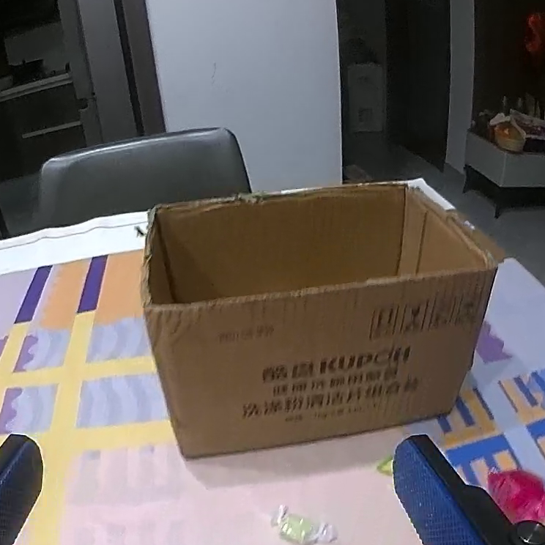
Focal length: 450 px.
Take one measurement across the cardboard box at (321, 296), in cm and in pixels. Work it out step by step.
True size ≈ 20.6 cm
Edges: (309, 189), (339, 437)
Size in the image = √((339 - 309)² + (437 - 189)²) = 250 px
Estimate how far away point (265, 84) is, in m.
1.305
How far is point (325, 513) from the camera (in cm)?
29.5
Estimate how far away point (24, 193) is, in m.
2.967
